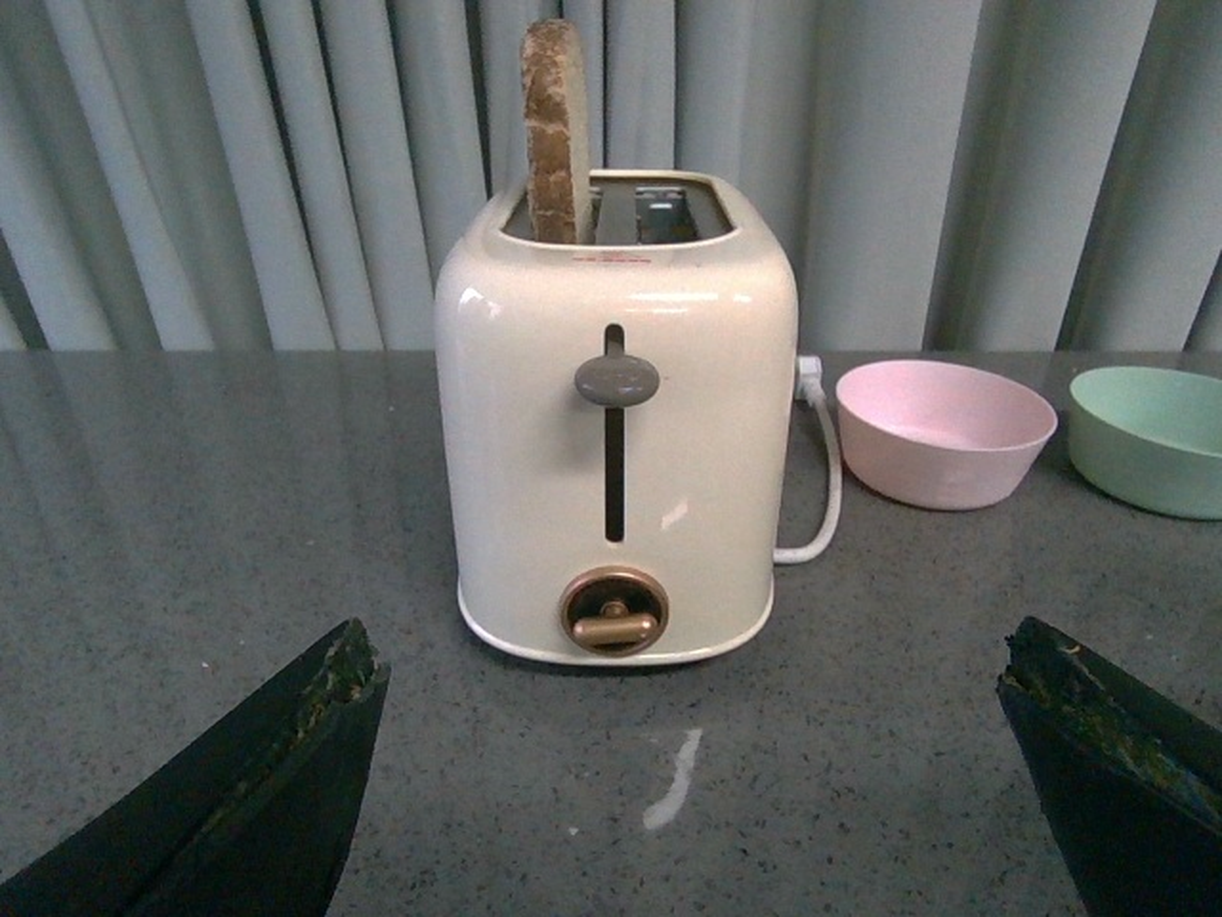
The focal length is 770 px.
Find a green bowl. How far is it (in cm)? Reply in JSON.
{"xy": [1169, 476], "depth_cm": 39.4}
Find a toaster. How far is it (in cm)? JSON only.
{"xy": [617, 371], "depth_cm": 21.5}
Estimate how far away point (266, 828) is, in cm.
7.3
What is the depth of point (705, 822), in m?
0.251
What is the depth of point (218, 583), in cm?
36.1
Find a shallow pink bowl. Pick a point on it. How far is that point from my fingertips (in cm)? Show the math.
Where the fingertips would meet: pixel (677, 630), depth ≈ 10.2 cm
Shallow pink bowl: pixel (982, 419), depth ≈ 46.2 cm
Forward = object depth - fingertip depth = 46.2 - 10.2 = 36.0 cm
Right of the fingertips ≈ 21.8 cm
Down from the fingertips ≈ -5.2 cm
Straight-line distance = sqrt(forward^2 + right^2 + down^2) = sqrt(36.0^2 + 21.8^2 + (-5.2)^2) = 42.4 cm
